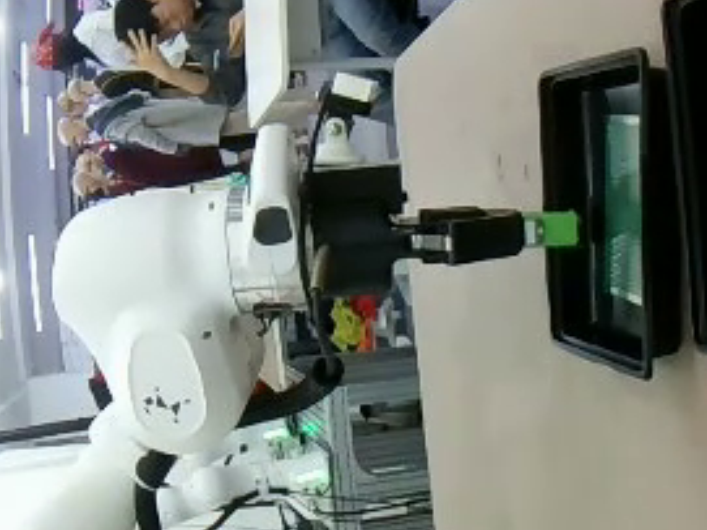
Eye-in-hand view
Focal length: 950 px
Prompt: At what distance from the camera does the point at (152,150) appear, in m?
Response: The camera is separated from the point at (152,150) by 5.050 m.

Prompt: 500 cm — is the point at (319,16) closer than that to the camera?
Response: Yes.

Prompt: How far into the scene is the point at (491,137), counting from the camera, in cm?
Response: From the lens, the point at (491,137) is about 81.6 cm away.

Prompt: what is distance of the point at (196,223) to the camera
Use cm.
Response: The estimated depth of the point at (196,223) from the camera is 60.7 cm.

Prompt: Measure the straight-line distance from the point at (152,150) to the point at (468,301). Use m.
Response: Measured point to point, the point at (152,150) and the point at (468,301) are 4.363 m apart.

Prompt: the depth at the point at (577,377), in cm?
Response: The point at (577,377) lies at roughly 67.8 cm from the camera.

